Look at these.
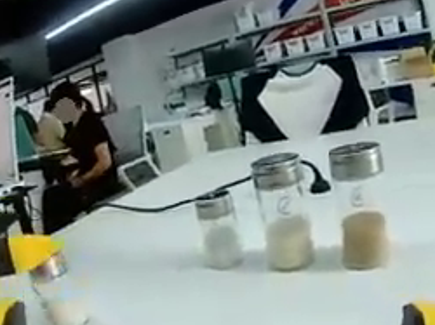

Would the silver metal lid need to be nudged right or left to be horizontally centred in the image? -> left
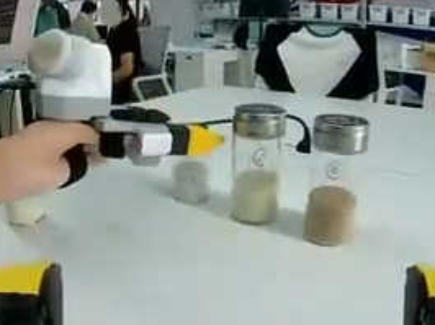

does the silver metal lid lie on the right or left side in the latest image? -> right
